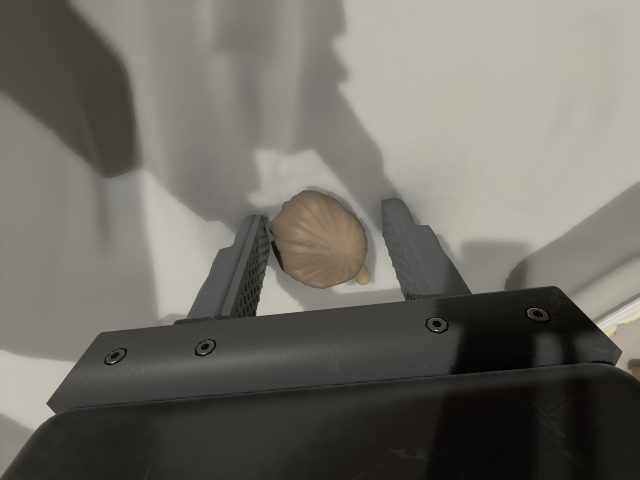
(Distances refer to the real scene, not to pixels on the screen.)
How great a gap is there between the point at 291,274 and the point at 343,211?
3.7cm

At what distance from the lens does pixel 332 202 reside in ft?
0.493

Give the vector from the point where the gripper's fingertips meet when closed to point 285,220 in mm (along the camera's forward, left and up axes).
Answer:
(-11, 18, 1)

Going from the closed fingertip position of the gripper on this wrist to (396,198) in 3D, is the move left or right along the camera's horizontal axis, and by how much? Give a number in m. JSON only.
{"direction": "right", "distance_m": 0.034}

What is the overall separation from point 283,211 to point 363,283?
0.186 ft

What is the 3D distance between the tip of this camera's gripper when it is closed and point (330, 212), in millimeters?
16

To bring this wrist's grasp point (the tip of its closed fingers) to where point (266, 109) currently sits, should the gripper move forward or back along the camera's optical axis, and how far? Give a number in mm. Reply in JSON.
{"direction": "back", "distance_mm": 28}

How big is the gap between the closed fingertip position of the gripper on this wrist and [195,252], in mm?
68

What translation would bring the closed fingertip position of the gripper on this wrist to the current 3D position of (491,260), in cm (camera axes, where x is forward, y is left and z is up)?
(1.1, -9.0, -1.9)

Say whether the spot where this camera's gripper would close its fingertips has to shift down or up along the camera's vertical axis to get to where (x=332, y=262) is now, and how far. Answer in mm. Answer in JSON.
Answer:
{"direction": "down", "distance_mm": 18}

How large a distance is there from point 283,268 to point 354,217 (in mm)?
40

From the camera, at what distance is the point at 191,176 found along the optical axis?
0.147m

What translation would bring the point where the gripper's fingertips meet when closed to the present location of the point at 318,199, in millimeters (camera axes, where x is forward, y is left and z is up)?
(-16, 3, 11)

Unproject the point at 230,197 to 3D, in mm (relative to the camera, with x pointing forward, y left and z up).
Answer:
(156, 43, 20)

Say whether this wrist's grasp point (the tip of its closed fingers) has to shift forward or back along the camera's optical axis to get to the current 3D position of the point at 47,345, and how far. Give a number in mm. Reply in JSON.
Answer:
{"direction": "forward", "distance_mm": 43}

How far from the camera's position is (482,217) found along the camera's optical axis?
16.1 centimetres

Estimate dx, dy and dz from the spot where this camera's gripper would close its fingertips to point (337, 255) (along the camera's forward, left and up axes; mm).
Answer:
(-13, -6, -15)

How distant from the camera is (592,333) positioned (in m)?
0.063

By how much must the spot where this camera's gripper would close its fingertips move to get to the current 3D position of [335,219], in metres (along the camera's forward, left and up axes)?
(-0.014, -0.005, 0.002)

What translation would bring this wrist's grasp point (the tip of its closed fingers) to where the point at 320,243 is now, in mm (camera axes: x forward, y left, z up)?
(-14, 2, -9)
